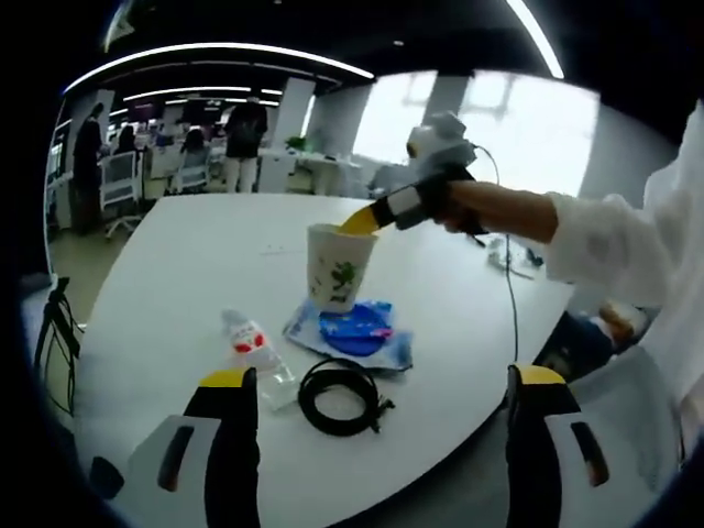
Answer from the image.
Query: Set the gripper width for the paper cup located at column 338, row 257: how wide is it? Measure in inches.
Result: It measures about 2.2 in.
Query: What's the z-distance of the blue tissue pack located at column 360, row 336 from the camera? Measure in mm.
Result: Estimated at 385 mm.
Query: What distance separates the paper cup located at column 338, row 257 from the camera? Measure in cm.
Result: About 21.7 cm.
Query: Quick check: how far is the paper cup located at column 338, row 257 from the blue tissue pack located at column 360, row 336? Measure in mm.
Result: 208 mm
